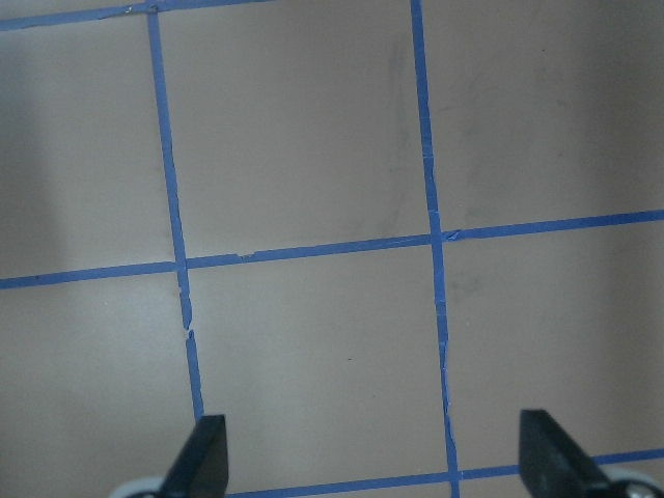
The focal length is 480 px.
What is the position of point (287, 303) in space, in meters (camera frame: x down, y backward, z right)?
(0.051, -0.464, -0.044)

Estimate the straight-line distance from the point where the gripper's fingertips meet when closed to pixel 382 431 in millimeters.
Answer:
341

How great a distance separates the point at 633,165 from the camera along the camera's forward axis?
455 mm

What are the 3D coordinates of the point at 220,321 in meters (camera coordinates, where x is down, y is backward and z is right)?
(0.068, -0.464, -0.109)

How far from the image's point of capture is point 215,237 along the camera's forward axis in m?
0.457

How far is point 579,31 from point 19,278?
0.574 m

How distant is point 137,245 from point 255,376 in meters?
0.169

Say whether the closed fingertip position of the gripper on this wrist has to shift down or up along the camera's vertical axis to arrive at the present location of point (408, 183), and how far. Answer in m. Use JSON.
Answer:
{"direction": "up", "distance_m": 0.121}

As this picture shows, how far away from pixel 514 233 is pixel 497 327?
0.092 m

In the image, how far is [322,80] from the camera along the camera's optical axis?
0.445 m

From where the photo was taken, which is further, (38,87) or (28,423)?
(28,423)

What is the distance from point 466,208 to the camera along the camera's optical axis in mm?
457

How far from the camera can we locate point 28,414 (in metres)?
0.470

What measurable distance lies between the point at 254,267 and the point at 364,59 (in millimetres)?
219

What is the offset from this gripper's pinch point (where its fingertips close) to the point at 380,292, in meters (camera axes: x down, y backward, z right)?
(-0.018, -0.304, 0.033)

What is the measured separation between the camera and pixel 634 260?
0.464 meters

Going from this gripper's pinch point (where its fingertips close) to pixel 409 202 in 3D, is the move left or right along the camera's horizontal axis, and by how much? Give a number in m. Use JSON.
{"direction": "right", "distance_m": 0.060}

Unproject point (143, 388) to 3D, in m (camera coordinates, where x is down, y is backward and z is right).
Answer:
(0.134, -0.469, -0.185)

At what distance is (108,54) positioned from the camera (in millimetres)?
440

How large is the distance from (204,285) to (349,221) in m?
0.151

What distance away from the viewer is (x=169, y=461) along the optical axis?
0.477m

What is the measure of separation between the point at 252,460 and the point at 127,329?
17.8 cm

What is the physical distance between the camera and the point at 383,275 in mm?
462
